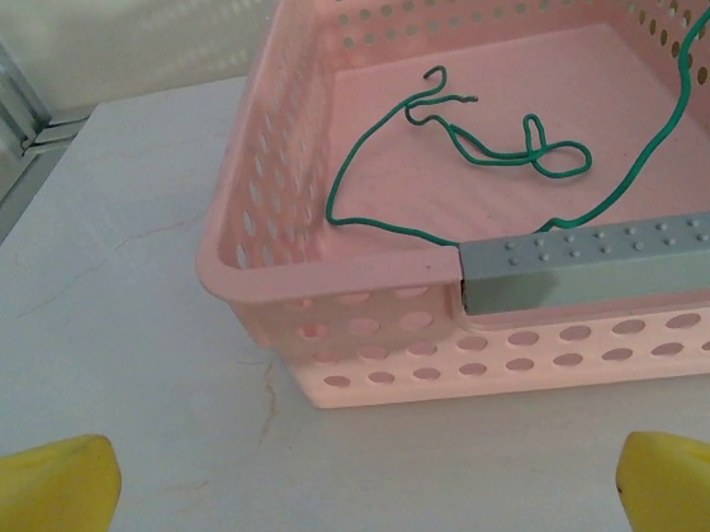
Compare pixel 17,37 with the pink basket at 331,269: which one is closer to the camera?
The pink basket at 331,269.
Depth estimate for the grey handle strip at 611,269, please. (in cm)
10.4 centimeters.
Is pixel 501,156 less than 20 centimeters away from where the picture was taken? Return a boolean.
False
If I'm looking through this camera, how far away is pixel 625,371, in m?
0.157 meters.
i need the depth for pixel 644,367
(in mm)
155 millimeters.
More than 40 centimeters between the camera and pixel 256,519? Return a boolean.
False
